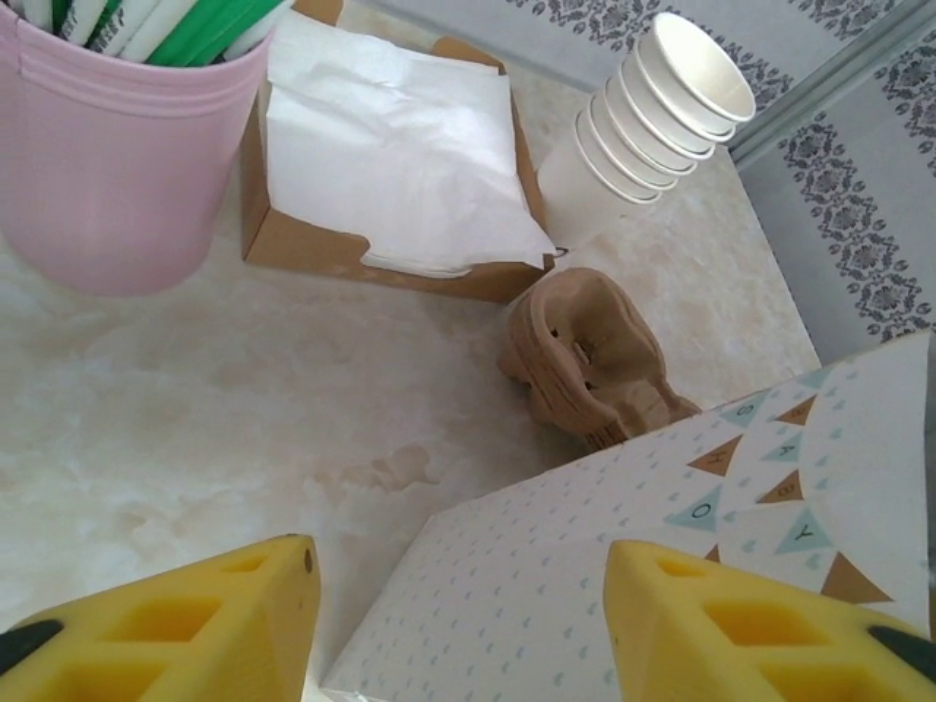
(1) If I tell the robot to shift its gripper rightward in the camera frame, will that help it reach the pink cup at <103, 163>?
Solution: no
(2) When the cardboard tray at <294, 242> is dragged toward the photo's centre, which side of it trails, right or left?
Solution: left
